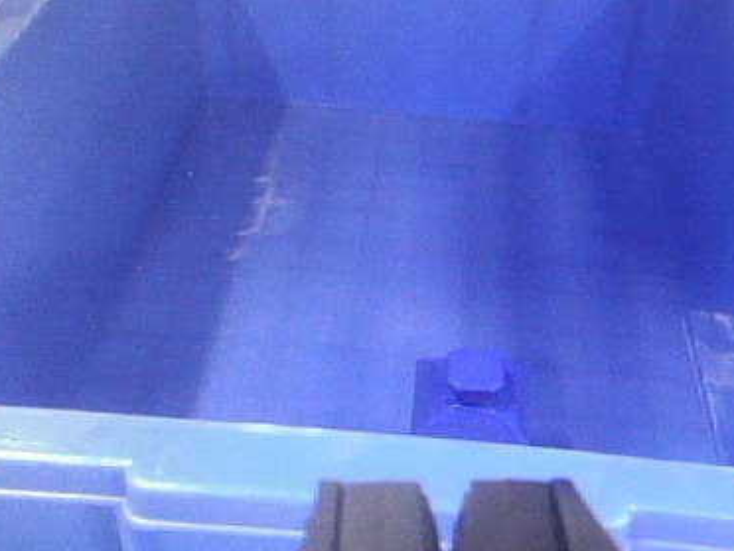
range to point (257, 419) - 18.1 inches
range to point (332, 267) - 21.5 inches
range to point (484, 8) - 24.5 inches
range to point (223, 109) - 26.4 inches
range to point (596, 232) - 22.6 inches
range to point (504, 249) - 22.1 inches
